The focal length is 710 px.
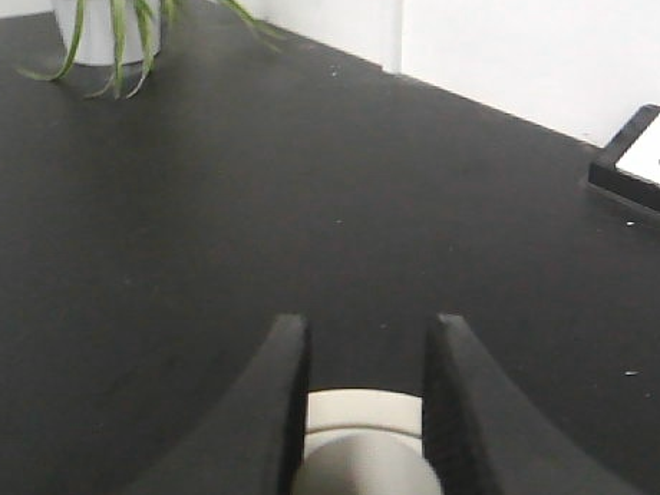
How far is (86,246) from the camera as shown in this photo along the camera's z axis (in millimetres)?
636

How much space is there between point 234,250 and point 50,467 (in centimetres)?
24.5

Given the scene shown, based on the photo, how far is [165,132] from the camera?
85.7cm

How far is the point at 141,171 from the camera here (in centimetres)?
76.5

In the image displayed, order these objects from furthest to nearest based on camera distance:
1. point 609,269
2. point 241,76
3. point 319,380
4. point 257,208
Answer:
point 241,76, point 257,208, point 609,269, point 319,380

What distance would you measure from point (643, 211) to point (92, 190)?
0.55 meters

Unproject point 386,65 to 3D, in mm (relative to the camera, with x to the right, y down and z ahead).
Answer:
(86, -279, 1057)

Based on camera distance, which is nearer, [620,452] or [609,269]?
[620,452]

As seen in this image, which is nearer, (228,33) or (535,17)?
(535,17)

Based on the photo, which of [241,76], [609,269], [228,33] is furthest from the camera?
[228,33]

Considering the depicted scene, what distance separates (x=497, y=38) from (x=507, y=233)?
356mm

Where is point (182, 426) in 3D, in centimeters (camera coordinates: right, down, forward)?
(-9.0, 10.9, 45.1)

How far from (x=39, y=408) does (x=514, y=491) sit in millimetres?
448

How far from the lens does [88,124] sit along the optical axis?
88.3 cm

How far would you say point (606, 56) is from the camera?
2.512 feet

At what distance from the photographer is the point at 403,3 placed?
99.8 centimetres

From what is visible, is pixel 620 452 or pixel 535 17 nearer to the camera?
pixel 620 452

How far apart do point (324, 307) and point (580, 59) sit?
0.47m

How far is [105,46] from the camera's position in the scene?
1.07m

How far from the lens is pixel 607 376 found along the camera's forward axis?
0.48 m

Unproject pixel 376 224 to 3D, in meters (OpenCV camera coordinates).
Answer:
(0.044, -0.022, 0.662)

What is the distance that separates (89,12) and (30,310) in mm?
634

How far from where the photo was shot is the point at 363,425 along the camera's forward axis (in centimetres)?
30.1
